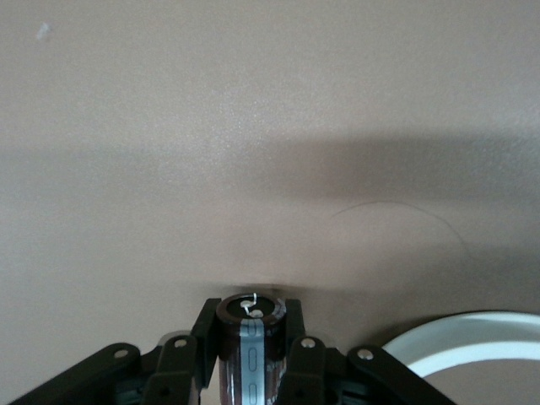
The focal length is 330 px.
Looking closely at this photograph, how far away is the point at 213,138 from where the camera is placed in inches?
6.37

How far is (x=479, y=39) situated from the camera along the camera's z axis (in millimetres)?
136

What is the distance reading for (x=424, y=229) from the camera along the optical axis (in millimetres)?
152

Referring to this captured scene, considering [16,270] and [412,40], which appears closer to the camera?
[412,40]

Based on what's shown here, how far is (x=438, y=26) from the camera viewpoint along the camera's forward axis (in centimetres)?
13.7

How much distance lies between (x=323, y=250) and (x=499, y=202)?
81 mm

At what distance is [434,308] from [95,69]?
0.679ft

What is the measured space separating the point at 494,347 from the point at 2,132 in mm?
264

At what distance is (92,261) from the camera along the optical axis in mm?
186

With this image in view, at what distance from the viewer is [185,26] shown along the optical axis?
0.155 metres

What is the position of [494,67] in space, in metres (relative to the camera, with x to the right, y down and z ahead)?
(0.093, -0.058, 0.136)

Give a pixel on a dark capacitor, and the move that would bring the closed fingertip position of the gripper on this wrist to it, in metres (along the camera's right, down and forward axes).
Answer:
(251, 342), offset (0.002, -0.009, -0.038)

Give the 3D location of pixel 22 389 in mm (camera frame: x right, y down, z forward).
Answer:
(-162, 119, 211)

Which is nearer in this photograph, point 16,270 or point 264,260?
point 264,260

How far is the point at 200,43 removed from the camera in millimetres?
155

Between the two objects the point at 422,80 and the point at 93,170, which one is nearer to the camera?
the point at 422,80

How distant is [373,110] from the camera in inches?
5.80

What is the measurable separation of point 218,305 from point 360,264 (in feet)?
0.233
